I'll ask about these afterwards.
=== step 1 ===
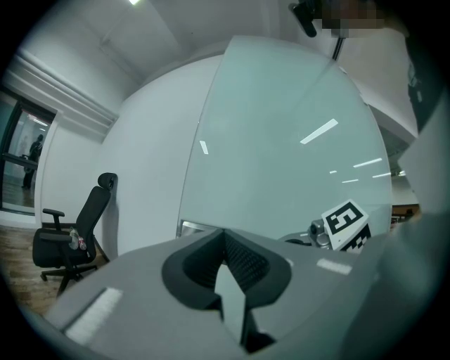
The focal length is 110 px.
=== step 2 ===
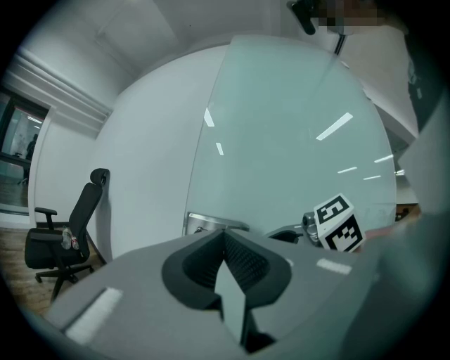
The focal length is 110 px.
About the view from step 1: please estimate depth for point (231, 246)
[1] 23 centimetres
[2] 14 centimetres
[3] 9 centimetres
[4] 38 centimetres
[3] 9 centimetres
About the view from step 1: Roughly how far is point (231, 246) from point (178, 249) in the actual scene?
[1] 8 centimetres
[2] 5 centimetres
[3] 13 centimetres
[2] 5 centimetres
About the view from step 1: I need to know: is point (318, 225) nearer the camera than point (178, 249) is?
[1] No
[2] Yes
[1] No
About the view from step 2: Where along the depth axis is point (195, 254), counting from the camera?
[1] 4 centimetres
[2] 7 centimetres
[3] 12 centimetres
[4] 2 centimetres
[2] 7 centimetres
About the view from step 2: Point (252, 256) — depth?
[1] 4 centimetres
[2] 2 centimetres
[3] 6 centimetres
[3] 6 centimetres
